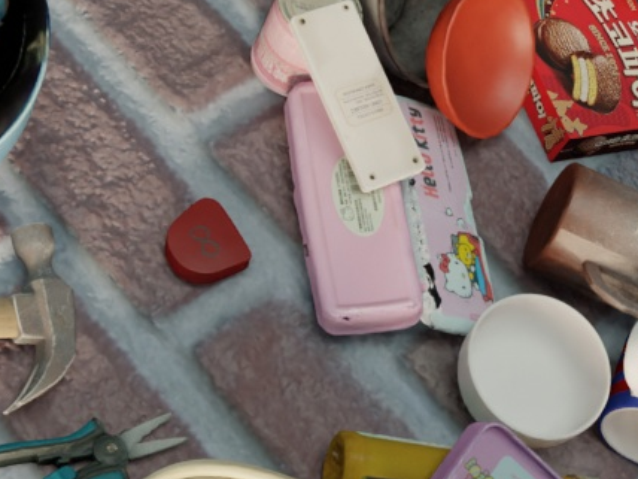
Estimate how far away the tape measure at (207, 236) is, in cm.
93.8
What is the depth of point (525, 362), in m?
0.923
